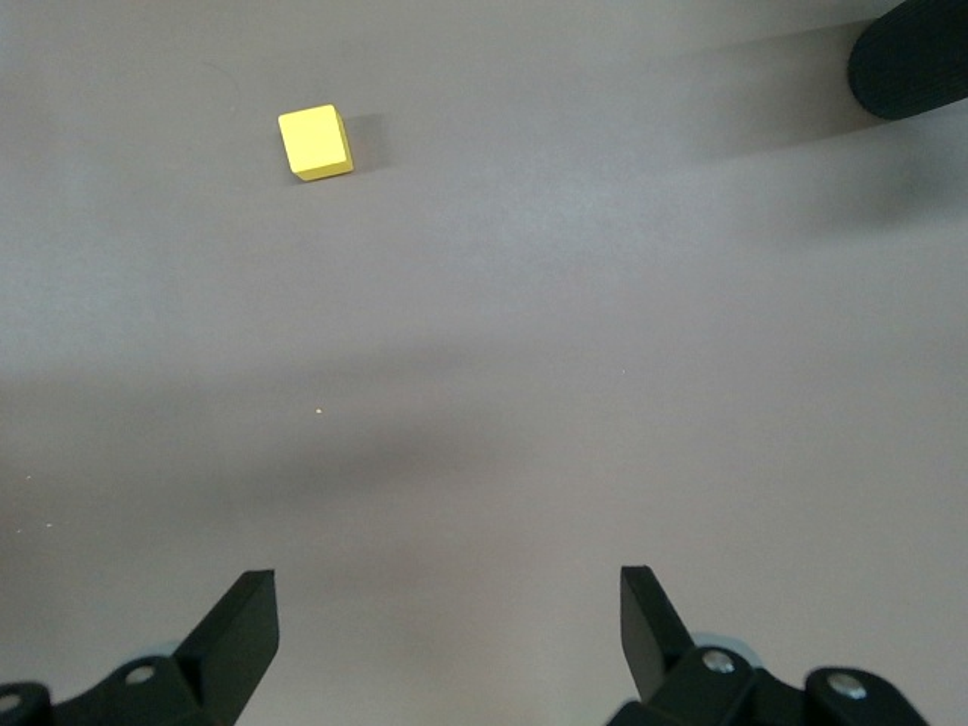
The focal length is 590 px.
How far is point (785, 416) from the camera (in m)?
0.587
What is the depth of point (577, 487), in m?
0.596
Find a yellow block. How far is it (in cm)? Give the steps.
Position in the image: (313, 135)
Edge pixels: (307, 109), (323, 175)
Span in the image = √((323 − 307)² + (175 − 109)²) = 68 px
Actual span ≈ 5.6 cm
Distance from the camera = focal length × actual span ÷ span in the image = 590 × 5.6 ÷ 68 = 48.6 cm
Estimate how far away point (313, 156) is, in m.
0.507
